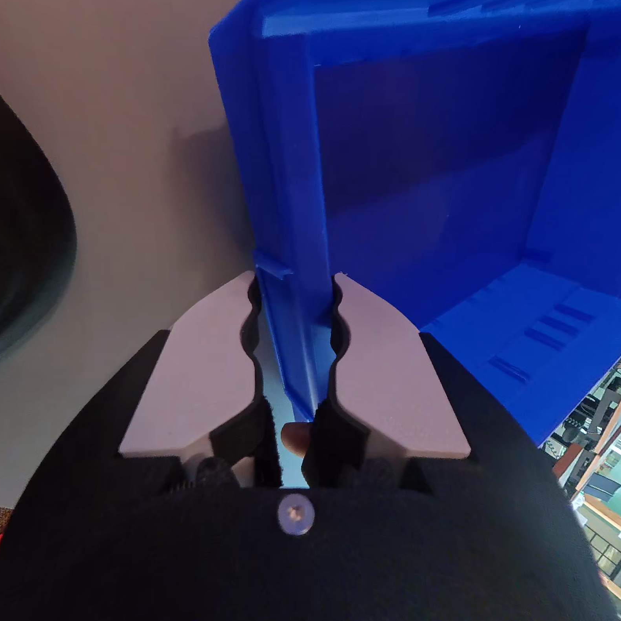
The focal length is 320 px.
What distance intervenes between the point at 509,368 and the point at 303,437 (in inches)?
6.13

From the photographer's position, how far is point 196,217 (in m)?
0.122

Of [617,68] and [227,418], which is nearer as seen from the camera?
[227,418]

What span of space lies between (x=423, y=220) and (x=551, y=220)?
0.537 feet

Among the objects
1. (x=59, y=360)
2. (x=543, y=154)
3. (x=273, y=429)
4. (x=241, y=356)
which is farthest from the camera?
(x=543, y=154)

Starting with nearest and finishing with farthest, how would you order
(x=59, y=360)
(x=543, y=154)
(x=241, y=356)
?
(x=241, y=356) < (x=59, y=360) < (x=543, y=154)

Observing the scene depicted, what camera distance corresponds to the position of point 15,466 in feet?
0.402

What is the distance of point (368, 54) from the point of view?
0.125m

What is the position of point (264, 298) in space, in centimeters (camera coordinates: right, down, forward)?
(-2.0, -0.5, 13.1)

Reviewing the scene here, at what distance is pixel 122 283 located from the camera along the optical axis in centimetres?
11.6

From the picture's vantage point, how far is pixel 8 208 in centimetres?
7.7

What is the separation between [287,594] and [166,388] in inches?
1.89

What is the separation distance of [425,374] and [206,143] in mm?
107

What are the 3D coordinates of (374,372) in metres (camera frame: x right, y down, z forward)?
(0.016, 0.016, 0.082)

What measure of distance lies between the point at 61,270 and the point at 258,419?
0.261ft

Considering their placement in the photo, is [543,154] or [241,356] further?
[543,154]

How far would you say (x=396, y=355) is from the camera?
0.088 meters

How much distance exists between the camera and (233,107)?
8.5 centimetres

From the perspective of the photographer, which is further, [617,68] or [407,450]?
[617,68]

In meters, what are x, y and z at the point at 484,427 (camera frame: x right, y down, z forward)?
(0.037, 0.025, 0.071)

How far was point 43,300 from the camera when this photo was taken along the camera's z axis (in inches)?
3.72

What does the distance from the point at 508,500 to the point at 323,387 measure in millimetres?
87

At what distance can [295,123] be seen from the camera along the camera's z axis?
81 mm
